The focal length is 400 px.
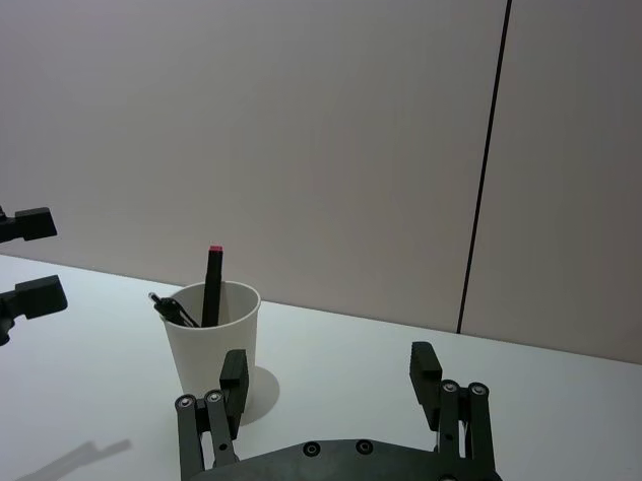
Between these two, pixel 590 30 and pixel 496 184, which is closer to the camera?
pixel 590 30

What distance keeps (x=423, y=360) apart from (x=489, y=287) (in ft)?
1.258

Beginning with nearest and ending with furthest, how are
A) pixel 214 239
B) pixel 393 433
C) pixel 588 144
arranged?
1. pixel 393 433
2. pixel 588 144
3. pixel 214 239

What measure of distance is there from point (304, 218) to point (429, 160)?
0.576ft

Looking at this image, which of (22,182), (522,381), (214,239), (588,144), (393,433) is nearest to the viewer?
(393,433)

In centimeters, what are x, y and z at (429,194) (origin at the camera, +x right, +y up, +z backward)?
(12.9, 5.5, -47.8)

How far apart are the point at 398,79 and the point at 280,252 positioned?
0.269m

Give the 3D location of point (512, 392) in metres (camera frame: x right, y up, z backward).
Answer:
(0.208, -0.165, -0.431)

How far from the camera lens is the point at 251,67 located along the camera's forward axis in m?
0.485

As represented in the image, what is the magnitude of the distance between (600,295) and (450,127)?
0.856 ft

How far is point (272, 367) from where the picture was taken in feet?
1.502

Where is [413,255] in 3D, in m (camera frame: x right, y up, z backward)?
(0.118, -0.019, -0.509)

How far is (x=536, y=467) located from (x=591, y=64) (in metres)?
0.379

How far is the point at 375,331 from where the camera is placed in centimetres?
53.2

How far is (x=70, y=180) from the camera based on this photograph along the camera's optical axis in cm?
61.8

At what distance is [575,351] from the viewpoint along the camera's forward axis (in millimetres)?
489

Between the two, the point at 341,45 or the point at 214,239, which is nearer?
the point at 341,45

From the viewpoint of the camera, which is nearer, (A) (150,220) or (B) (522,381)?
(B) (522,381)

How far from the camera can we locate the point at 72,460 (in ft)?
1.112

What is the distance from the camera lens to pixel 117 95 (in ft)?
1.792

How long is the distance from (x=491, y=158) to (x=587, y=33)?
0.140m

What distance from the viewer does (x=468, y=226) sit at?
476mm

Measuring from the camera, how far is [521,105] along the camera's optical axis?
16.40 inches
